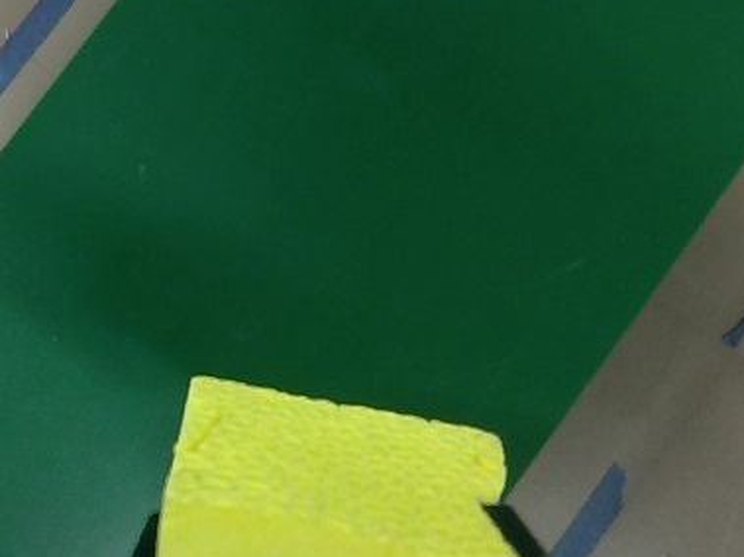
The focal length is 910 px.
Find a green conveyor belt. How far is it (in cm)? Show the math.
Pixel: (415, 108)
Opposite edges: (114, 8), (590, 374)
Span in pixels = √((590 − 114)² + (374 − 8)²) = 600 px
Physical span ≈ 14.7 cm
Depth = focal length × physical span / span in pixels = 910 × 14.7 / 600 = 22.3 cm
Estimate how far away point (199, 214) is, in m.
0.223
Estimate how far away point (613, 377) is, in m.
0.289
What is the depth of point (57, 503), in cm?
21.9
